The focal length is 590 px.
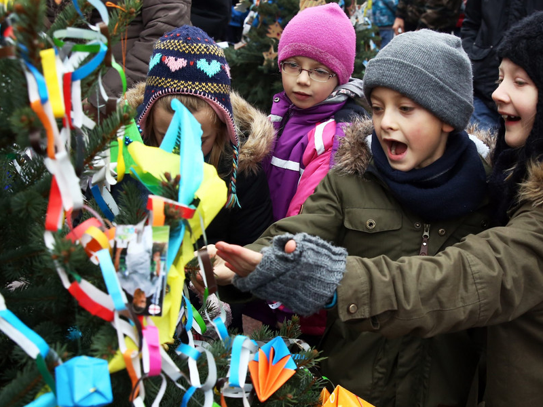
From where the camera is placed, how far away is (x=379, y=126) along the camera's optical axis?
221cm

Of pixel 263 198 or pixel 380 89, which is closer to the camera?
pixel 380 89

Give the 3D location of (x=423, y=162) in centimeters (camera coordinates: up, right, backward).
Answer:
(16, 58, -225)

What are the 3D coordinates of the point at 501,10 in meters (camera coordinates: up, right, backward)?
(1.44, 1.72, -4.44)

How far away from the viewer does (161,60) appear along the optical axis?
260 centimetres

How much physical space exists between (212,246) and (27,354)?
2.08 feet

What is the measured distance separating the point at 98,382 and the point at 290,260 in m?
0.62

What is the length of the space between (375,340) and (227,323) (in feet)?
2.30

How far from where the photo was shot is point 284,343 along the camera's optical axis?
1.58 metres

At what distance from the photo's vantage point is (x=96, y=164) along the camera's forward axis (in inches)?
52.4

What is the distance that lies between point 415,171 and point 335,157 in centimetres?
39

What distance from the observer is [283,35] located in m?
3.33

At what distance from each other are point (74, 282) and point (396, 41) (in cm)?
165

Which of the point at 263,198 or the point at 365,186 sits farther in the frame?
the point at 263,198

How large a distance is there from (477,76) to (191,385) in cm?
377

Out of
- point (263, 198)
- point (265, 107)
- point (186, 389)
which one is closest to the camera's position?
point (186, 389)

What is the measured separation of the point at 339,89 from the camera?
332 cm

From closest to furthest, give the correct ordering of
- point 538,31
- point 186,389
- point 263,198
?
point 186,389 → point 538,31 → point 263,198

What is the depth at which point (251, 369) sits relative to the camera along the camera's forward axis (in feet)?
4.79

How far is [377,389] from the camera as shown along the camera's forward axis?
7.03 feet

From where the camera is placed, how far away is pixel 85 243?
1104 millimetres

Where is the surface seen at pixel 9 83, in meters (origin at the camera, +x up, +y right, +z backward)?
(0.23, -0.51, -1.15)

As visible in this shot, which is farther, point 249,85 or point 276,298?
point 249,85
